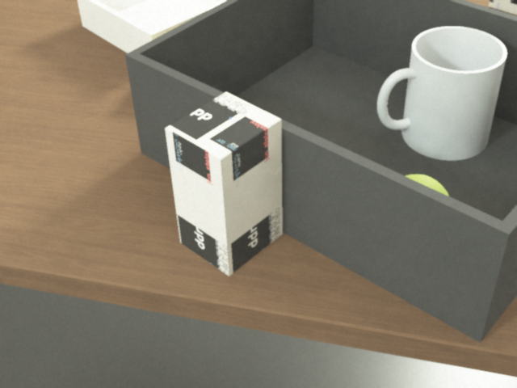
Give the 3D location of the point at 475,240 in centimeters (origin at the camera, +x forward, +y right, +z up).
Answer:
(53.8, 15.8, -3.4)

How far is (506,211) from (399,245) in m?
0.166

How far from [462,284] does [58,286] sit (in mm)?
356

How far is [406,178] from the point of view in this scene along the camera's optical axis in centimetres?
56.3

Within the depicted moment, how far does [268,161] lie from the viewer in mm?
620

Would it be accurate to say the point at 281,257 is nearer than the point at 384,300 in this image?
No

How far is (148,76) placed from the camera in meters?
0.710

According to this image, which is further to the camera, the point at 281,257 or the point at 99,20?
the point at 99,20

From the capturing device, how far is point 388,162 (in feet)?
2.512

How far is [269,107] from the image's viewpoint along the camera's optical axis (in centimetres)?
84.8

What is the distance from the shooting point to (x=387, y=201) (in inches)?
22.78

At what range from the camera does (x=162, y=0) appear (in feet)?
3.489

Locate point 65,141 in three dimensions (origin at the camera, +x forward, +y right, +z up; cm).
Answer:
(81.5, -21.3, 5.8)

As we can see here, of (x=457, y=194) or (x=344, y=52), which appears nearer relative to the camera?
(x=457, y=194)

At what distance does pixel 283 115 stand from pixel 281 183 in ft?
0.660

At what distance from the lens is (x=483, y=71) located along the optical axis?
699mm

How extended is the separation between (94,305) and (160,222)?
82.5 cm
